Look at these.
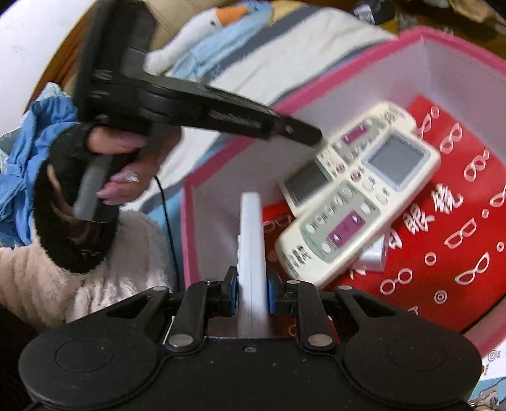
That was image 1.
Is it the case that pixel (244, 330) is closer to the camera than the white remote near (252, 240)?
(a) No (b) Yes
b
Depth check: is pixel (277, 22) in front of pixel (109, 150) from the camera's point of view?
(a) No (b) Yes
a
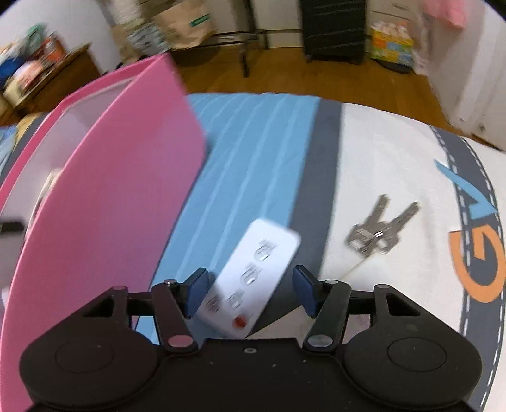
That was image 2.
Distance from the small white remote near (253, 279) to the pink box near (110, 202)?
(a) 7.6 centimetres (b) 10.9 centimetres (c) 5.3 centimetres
b
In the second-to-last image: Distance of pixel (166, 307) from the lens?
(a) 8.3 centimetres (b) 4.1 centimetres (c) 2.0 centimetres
a
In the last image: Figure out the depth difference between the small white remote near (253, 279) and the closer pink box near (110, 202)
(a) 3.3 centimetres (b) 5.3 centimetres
a
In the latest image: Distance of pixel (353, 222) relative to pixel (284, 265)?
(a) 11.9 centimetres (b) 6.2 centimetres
b
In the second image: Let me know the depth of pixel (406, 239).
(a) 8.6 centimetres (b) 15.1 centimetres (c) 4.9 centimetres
b
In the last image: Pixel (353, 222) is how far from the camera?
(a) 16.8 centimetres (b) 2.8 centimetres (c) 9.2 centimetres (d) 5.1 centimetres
a
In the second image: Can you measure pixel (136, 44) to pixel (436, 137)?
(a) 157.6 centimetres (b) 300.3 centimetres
a
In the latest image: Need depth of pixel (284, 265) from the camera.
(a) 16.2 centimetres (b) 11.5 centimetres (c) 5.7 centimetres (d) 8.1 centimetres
a
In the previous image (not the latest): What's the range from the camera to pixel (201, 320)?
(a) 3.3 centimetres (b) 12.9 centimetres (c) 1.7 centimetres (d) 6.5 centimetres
d
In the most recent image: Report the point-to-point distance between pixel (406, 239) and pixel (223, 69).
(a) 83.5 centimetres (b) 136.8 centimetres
b
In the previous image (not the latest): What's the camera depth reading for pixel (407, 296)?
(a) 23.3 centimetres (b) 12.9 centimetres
b
